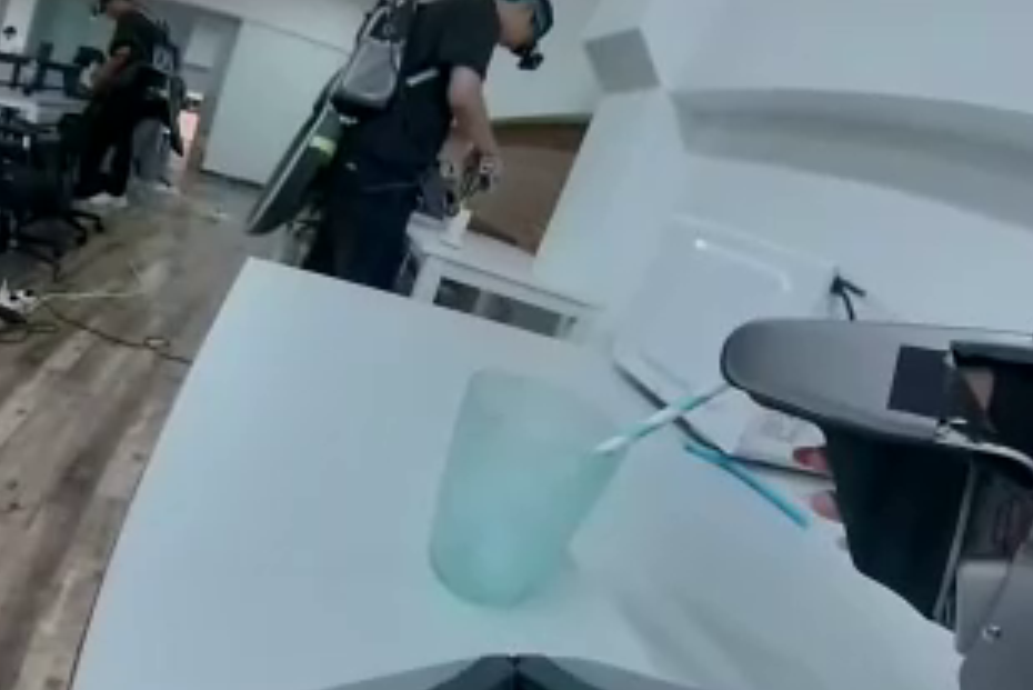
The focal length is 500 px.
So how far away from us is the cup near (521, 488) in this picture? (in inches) 7.9
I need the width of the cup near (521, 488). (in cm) 6.0
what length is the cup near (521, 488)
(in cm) 11.0
